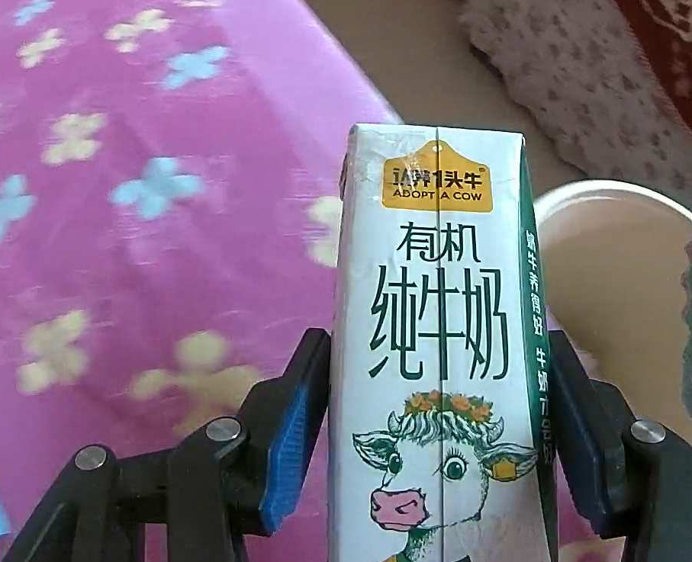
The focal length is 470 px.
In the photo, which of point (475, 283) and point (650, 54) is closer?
point (475, 283)

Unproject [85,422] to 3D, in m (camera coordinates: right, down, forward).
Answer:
(-0.109, 0.059, 0.167)

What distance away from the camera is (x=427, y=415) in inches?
3.59

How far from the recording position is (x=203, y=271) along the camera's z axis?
0.198 metres

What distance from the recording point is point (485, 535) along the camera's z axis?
0.267 feet

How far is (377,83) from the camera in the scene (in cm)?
88.1

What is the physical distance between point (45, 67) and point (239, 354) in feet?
0.818

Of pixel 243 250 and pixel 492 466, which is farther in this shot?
pixel 243 250

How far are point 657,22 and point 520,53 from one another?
13.43 inches

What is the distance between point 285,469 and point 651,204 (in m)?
0.390

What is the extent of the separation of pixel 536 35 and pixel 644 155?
29.8 centimetres

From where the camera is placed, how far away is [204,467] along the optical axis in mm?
74

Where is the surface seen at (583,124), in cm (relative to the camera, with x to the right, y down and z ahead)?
(40.3, -26.7, 70.1)

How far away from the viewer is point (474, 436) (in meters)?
0.089

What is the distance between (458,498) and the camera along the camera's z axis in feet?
0.278

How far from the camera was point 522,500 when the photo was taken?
0.272ft

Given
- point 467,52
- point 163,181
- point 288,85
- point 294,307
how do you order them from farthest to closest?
point 467,52
point 288,85
point 163,181
point 294,307

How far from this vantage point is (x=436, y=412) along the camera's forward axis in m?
0.091

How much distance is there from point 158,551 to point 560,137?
0.869m

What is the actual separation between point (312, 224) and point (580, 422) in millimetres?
155

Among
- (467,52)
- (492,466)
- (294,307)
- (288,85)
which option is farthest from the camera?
(467,52)

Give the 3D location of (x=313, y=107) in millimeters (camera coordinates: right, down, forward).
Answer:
(-20, -93, 243)

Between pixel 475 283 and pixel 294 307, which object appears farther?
pixel 294 307
